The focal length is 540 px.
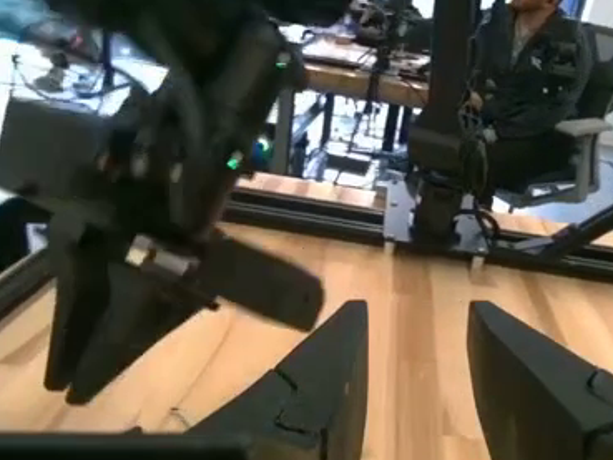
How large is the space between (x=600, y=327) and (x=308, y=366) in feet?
1.809

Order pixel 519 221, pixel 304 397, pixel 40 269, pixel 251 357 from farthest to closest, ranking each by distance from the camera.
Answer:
pixel 519 221 > pixel 40 269 > pixel 251 357 > pixel 304 397

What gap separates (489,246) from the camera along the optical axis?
0.631 meters

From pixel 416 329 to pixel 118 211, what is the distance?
333 mm

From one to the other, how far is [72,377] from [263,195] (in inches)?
18.90

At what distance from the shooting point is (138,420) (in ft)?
1.234

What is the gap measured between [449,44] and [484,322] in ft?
1.564

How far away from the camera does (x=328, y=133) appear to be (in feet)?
9.595

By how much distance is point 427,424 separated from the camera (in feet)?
1.278

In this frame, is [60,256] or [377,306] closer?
[60,256]

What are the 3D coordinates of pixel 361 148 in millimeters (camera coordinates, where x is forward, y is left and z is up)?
(2974, -308, 450)

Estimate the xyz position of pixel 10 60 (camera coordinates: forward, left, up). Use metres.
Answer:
(4.002, 2.041, 1.179)

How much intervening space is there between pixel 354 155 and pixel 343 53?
0.847m

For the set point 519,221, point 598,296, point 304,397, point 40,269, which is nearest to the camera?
point 304,397

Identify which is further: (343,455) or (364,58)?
(364,58)

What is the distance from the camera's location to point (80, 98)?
389.8 centimetres

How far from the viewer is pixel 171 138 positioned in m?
0.246

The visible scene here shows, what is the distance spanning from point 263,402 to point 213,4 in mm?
228

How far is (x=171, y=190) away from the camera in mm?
240

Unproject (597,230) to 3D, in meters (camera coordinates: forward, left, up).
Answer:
(0.597, -0.342, 0.000)

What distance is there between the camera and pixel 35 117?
0.228 meters

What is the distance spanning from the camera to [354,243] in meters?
0.654

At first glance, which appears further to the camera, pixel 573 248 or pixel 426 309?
pixel 573 248
